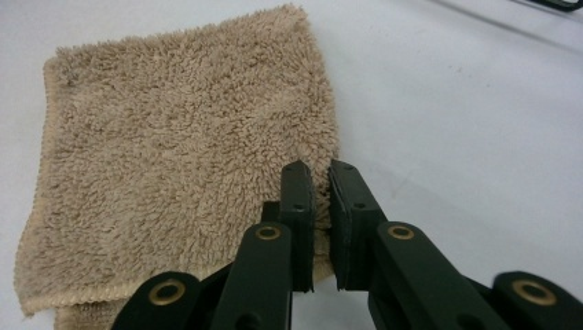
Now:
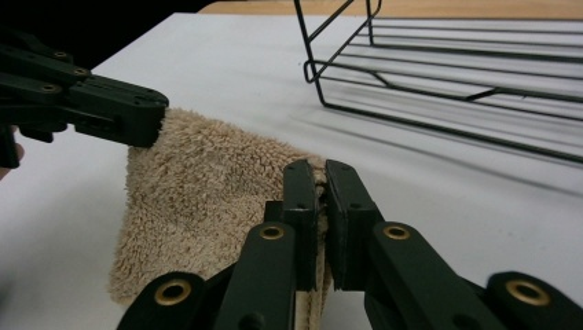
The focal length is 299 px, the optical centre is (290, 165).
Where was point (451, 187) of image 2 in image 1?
[409, 22]
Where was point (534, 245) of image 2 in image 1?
[479, 83]
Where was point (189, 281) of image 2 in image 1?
on the gripper
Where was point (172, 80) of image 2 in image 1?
out of view
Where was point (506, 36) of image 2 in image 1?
out of view
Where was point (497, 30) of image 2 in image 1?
out of view
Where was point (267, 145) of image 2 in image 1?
moved
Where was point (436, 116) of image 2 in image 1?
out of view
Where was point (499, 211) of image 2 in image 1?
[454, 49]
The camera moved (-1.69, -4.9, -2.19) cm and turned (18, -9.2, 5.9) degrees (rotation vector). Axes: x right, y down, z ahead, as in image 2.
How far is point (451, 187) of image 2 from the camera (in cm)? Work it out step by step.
Same point in image 1: (409, 22)
Lens distortion: small
Corrected for the turn = (409, 22) rotated by (-18, 9.2, -5.9) degrees = (443, 106)
Parallax in y = 106 − 187 = -81 px
Pixels from centre = 106 − 165 = -59 px
Depth = (focal length × move down − pixels from centre × move ahead) ÷ parallax = (299 × (-4.9) − (-59) × (-2.19)) ÷ (-81) = (-1465.1 − 129.21) ÷ (-81) = -1594.31 ÷ (-81) = 19.7 cm
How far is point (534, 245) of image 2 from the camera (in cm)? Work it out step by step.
Same point in image 1: (479, 83)
Lens distortion: small
Corrected for the turn = (479, 83) rotated by (-18, 9.2, -5.9) degrees = (537, 152)
Parallax in y = 152 − 245 = -93 px
Pixels from centre = 152 − 165 = -13 px
Depth = (focal length × move down − pixels from centre × move ahead) ÷ parallax = (299 × (-4.9) − (-13) × (-2.19)) ÷ (-93) = (-1465.1 − 28.47) ÷ (-93) = -1493.57 ÷ (-93) = 16.1 cm
